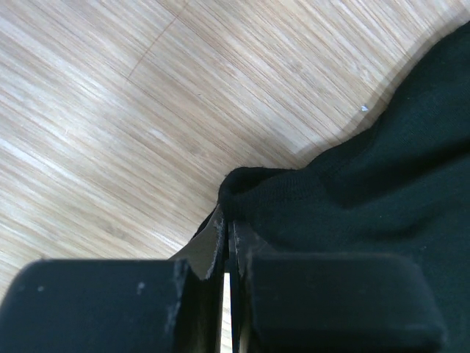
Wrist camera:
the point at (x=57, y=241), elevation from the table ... 0.000 m
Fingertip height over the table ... 0.024 m
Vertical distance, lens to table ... 0.160 m
